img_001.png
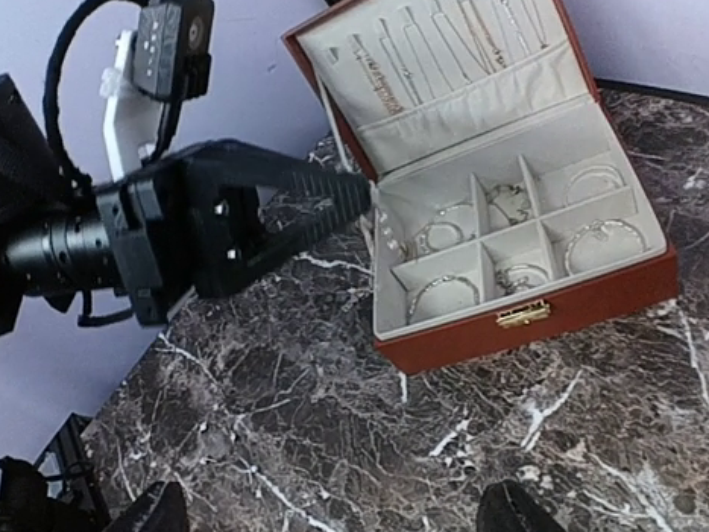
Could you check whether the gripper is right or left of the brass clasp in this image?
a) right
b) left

b

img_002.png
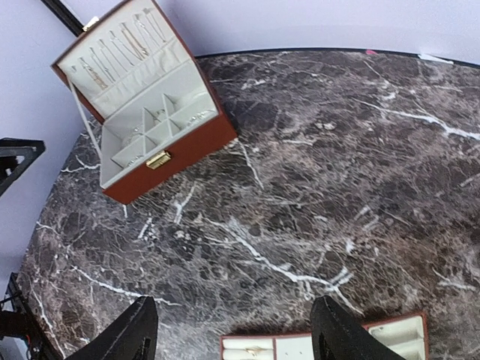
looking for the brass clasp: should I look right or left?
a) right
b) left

b

